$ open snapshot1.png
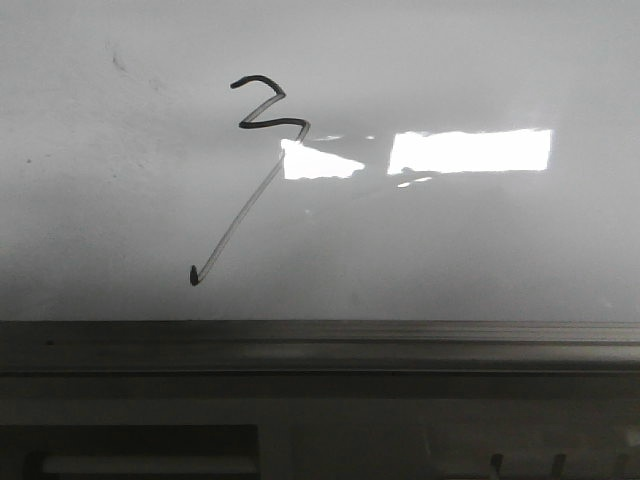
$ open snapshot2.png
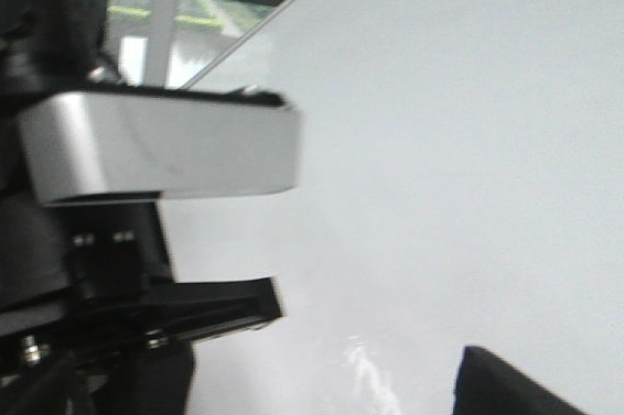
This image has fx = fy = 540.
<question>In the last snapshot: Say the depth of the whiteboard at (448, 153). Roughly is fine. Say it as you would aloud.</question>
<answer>Forty-four centimetres.</answer>
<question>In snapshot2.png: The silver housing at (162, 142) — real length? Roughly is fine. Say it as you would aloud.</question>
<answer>Seven centimetres.</answer>
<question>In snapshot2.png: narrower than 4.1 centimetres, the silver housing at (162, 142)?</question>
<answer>Yes.</answer>
